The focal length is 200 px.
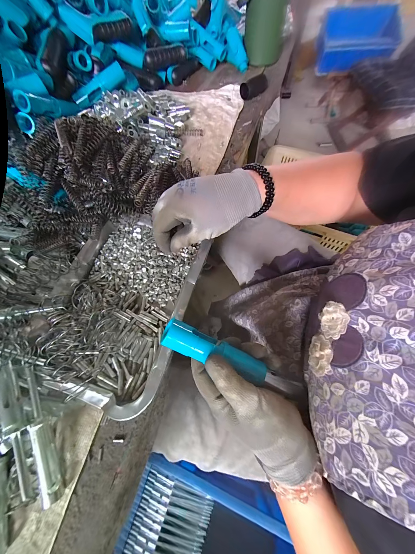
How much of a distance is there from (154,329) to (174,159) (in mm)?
332

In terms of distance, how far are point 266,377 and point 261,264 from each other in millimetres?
265

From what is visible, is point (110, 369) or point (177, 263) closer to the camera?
point (110, 369)

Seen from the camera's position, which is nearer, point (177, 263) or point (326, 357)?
point (326, 357)

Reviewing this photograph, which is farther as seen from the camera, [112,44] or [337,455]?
[112,44]

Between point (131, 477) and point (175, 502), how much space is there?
0.25m

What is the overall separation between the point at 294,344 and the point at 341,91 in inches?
80.38

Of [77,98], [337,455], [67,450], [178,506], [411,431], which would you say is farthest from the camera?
[77,98]

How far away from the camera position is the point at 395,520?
129 mm

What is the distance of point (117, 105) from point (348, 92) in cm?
189.9

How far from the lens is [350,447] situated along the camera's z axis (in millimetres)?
160

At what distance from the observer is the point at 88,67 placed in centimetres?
41.9

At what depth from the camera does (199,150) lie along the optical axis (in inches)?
16.38

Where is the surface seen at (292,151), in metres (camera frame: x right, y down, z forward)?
(0.363, -0.536, 0.850)

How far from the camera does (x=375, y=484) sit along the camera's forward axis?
0.468 ft

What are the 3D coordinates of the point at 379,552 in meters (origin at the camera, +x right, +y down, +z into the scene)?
(0.126, 0.201, 0.145)

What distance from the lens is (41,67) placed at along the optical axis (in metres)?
0.37

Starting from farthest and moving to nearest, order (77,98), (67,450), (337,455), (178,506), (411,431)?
1. (77,98)
2. (178,506)
3. (67,450)
4. (337,455)
5. (411,431)

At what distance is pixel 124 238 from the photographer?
12.08 inches

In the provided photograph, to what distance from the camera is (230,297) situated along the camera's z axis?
1.674 ft

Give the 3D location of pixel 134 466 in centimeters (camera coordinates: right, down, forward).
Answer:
(-8.4, 21.7, 22.8)

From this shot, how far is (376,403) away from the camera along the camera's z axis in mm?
156

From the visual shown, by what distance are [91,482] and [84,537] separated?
3.9 centimetres
